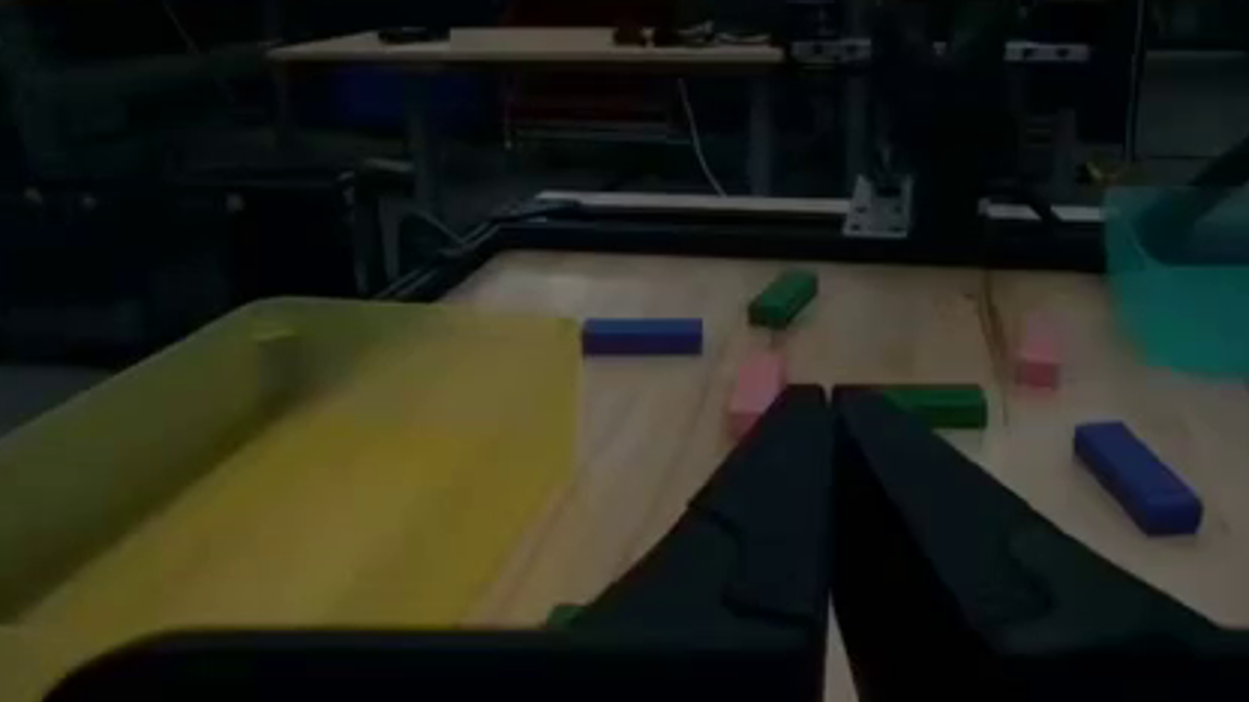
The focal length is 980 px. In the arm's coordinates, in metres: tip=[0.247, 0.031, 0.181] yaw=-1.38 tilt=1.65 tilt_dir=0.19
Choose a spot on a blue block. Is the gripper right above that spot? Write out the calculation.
Blue block: pixel (1154, 496)
Where the gripper would land: below the image
Offset right in the image ~ 0.166 m
Offset up in the image ~ 0.282 m
Image right, in the arm's axes = (cos(yaw), sin(yaw)) = (cos(-1.38), sin(-1.38)) = (0.190, -0.982)
Image up, in the arm's axes = (-sin(yaw), cos(yaw)) = (0.982, 0.190)
Move = offset right * image right + offset up * image up = 0.166 * (0.190, -0.982) + 0.282 * (0.982, 0.190) = (0.308, -0.109) m
New position = tip + move = (0.247, 0.031) + (0.308, -0.109) = (0.555, -0.078) m
Distance to move = sqrt(0.308**2 + (-0.109)**2) = 0.327 m
Lined up (within 0.02 m)? 0.327 >= 0.02, so no
